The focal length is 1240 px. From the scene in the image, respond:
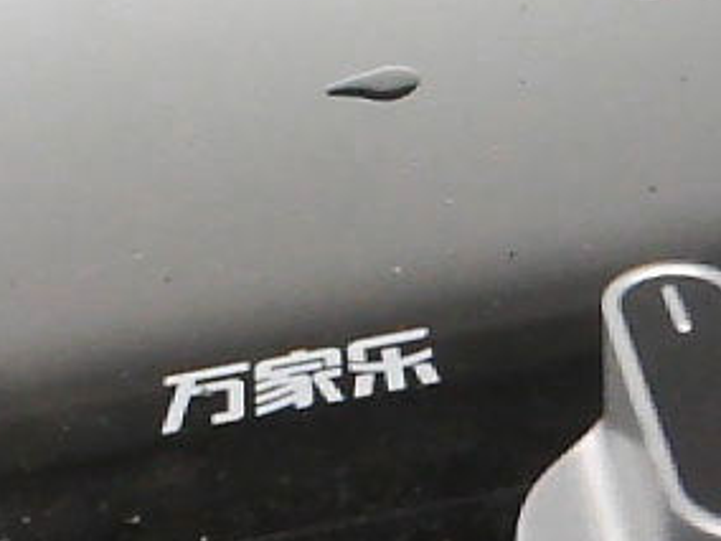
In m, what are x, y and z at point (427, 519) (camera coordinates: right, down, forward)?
(0.009, 0.034, 0.170)

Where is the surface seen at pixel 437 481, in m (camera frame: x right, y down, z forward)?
(0.011, 0.030, 0.176)

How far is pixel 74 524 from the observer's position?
18.1 cm

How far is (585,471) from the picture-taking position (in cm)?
13.7

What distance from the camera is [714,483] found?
0.361ft

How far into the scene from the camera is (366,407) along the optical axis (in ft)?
0.630

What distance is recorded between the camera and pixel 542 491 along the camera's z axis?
13.9 centimetres

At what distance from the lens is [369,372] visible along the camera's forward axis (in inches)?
7.87

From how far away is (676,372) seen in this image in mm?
124

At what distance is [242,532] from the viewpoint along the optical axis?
0.570 feet

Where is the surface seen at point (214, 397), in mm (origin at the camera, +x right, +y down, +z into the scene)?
(-24, 21, 201)

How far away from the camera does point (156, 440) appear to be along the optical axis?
7.66 inches
